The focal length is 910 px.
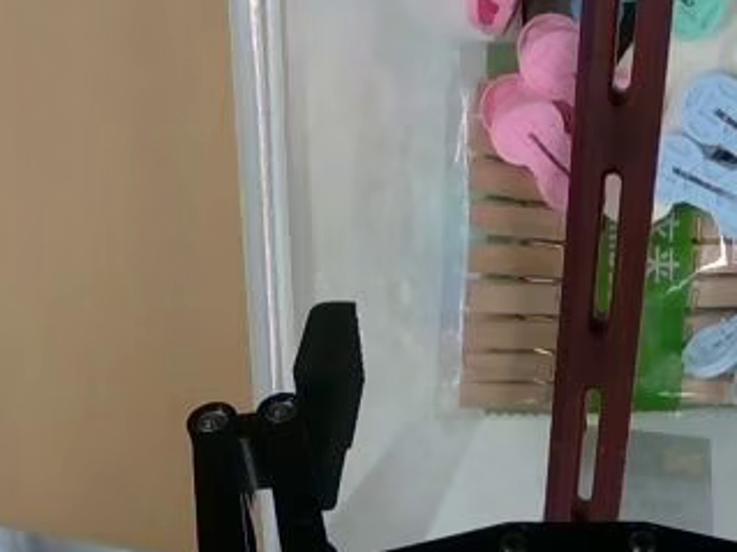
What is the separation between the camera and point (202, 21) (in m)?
0.447

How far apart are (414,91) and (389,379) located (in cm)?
13.2

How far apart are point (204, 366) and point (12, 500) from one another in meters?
0.178

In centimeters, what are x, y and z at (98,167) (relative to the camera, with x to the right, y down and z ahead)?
(-14.0, -5.8, 49.7)

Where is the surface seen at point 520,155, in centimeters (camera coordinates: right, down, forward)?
(5.4, -4.2, 31.5)

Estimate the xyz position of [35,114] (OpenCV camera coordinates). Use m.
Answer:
(-0.172, -0.085, 0.498)

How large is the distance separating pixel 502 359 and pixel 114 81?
250 mm

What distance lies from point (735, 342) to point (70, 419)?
392mm

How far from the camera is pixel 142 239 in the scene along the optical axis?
50.4cm

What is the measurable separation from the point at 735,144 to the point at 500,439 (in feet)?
0.554

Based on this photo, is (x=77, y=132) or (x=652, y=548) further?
(x=77, y=132)

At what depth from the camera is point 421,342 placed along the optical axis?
405mm

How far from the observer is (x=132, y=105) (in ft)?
1.565

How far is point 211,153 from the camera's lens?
0.471 metres

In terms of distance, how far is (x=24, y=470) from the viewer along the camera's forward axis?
0.590 metres

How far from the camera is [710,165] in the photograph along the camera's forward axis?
0.308 m

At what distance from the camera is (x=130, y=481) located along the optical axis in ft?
1.854

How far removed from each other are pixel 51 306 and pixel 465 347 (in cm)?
27.3

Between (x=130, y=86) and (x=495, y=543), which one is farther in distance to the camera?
(x=130, y=86)

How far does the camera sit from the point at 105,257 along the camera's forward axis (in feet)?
1.693
